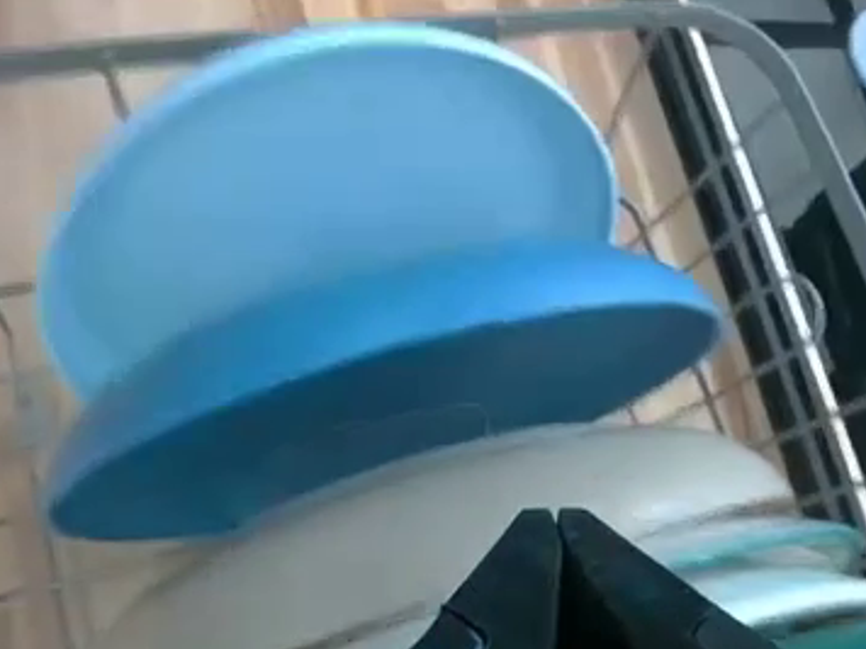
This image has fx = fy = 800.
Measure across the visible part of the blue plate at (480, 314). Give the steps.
Physical span ≈ 14.2 cm
Opposite edges: (52, 475), (686, 278)
Span in pixels = √((686 − 52)² + (475 − 278)²) = 664 px
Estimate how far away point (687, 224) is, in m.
0.412
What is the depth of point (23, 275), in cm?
32.4
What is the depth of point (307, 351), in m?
0.146
